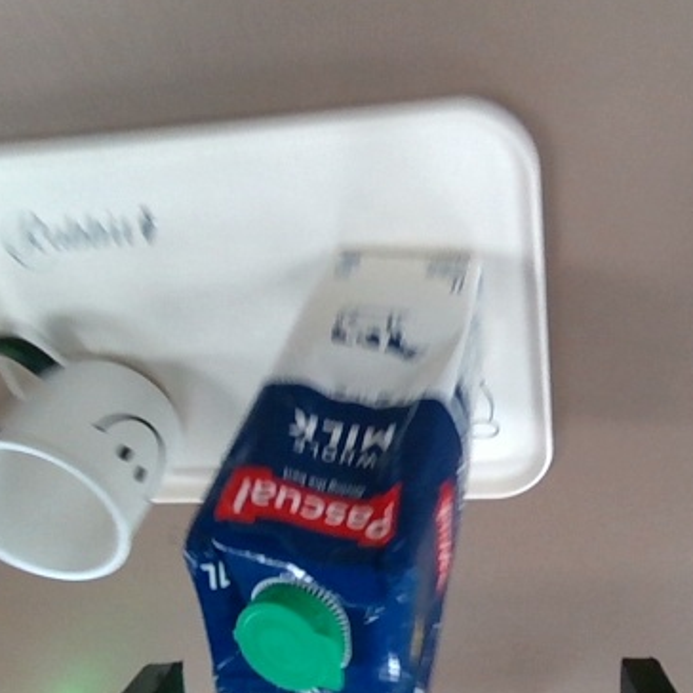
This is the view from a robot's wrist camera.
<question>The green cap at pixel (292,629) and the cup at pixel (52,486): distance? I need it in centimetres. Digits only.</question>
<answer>27</answer>
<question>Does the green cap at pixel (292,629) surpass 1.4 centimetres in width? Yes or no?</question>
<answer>yes</answer>
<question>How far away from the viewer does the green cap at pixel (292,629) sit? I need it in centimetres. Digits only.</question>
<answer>21</answer>
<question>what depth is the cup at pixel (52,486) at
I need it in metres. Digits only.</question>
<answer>0.41</answer>
